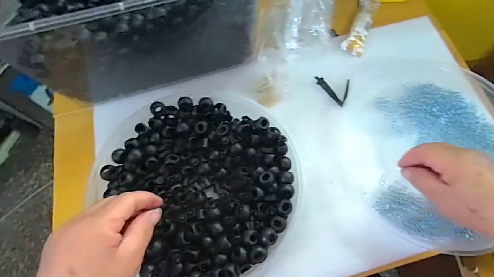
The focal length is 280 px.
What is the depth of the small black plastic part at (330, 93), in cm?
39.1
